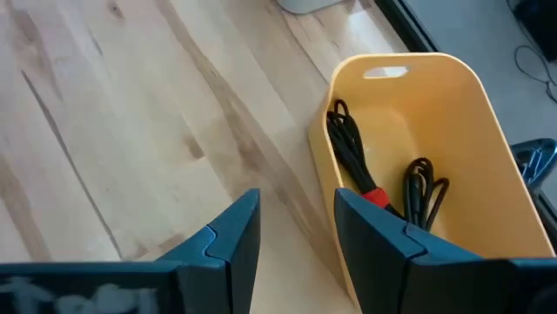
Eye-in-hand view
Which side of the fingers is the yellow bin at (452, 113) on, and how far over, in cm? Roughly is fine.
right by 15
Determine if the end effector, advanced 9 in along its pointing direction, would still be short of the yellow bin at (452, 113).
No
